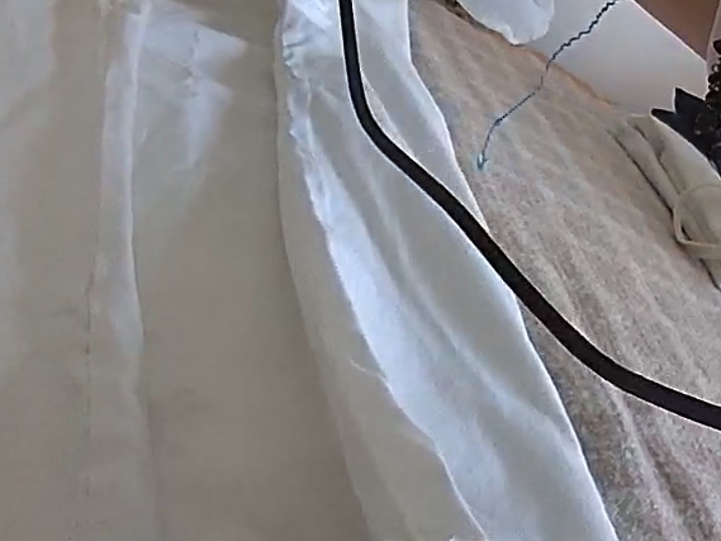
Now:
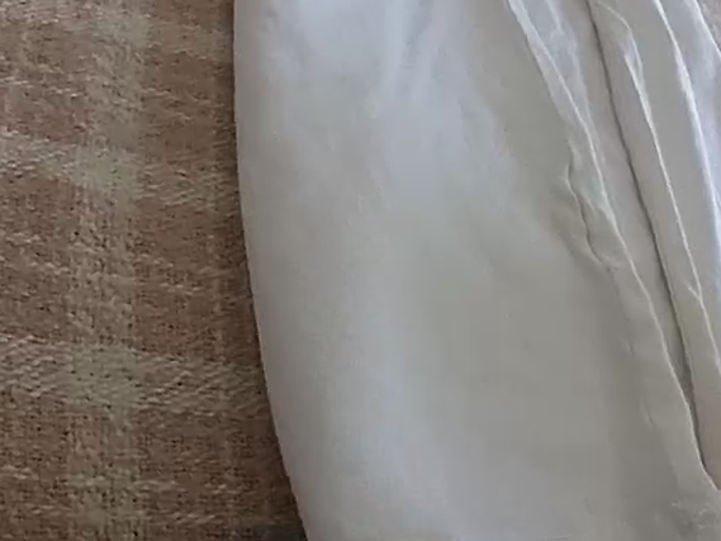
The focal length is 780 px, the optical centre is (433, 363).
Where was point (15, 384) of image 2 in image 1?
out of view
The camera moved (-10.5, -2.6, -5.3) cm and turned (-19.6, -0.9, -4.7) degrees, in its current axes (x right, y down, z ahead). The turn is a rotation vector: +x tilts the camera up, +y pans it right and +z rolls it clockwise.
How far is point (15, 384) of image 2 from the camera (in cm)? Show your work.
Match in image 1: out of view, so can't triangulate
Depth ≈ 11.1 cm
